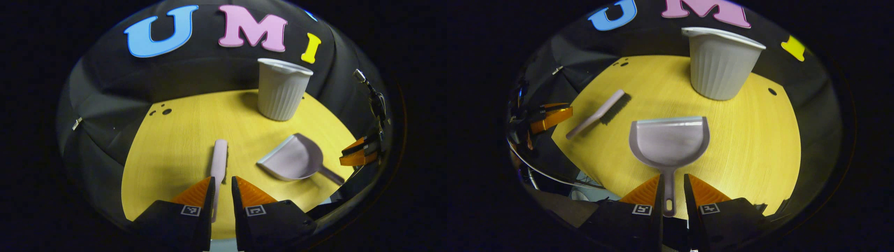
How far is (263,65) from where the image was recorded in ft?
1.018

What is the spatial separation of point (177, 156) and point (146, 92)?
15.97 inches

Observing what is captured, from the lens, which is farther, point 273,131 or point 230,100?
point 230,100

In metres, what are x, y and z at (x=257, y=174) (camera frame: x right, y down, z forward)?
(0.095, 0.149, 0.282)

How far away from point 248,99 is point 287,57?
393mm

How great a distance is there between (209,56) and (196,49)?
0.070 meters

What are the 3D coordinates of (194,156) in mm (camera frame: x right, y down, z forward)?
(-93, 103, 341)

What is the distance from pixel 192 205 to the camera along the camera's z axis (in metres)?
0.076

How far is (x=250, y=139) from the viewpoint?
384 millimetres

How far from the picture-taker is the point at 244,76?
20.48 inches

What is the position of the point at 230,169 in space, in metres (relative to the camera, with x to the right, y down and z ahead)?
(0.021, 0.134, 0.302)

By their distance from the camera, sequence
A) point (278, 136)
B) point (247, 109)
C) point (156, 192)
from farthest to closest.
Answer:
point (247, 109), point (278, 136), point (156, 192)

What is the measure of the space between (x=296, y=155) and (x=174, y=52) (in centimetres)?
64.8

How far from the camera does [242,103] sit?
1.833 feet

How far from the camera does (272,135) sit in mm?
390

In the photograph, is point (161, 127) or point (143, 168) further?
point (161, 127)

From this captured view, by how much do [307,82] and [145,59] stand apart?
657 millimetres

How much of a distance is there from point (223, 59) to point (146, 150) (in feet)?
1.813

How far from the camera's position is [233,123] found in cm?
44.8

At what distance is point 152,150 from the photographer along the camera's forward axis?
14.15 inches

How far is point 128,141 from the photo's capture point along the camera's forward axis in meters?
0.474

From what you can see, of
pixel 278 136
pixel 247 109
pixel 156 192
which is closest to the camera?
pixel 156 192

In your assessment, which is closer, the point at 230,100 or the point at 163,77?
the point at 163,77
